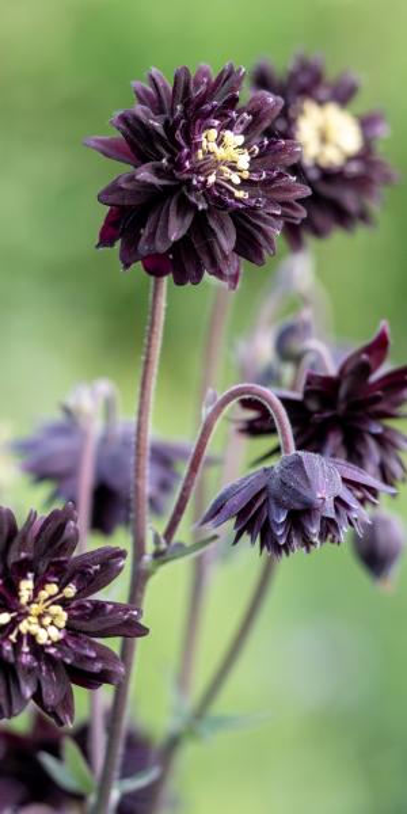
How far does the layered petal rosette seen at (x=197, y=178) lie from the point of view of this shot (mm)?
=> 391 mm
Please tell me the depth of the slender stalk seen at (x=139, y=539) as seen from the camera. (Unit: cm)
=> 40.7 cm
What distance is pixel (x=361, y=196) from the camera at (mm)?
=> 493 mm
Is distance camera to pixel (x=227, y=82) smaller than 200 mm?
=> no
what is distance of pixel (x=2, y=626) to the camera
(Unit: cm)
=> 38.3 cm
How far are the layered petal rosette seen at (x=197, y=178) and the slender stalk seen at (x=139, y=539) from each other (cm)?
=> 7.3 cm
